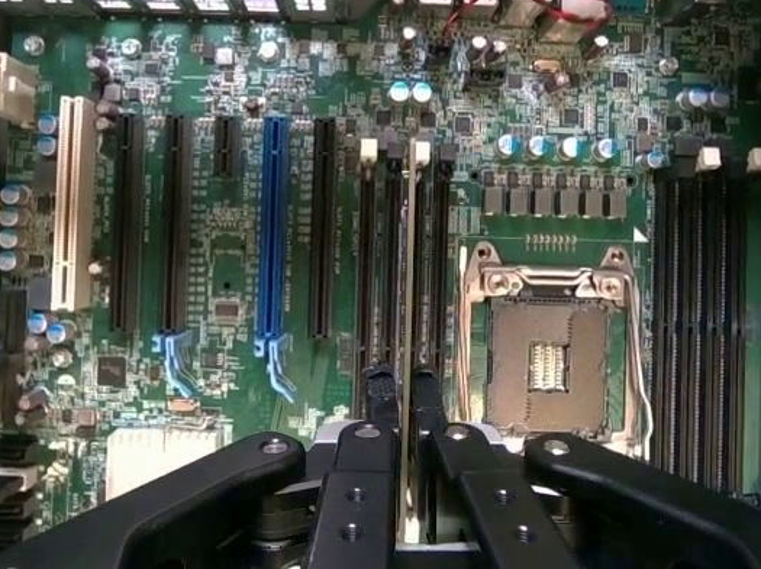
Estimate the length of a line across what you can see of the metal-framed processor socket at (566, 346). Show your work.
Actual size: about 7.5 cm
Edge pixels: (457, 344), (640, 348)
Size in pixels = sqrt((640 - 457)^2 + (348 - 344)^2) = 183 px
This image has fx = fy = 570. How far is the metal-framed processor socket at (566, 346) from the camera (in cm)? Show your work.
Distance = focal length * actual size / size in pixels = 570 * 7.5 / 183 = 23.4 cm
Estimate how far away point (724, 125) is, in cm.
24.1
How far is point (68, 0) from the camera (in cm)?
22.7
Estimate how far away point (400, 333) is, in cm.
23.5
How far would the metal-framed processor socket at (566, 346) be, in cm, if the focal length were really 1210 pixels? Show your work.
Distance = focal length * actual size / size in pixels = 1210 * 7.5 / 183 = 49.6 cm
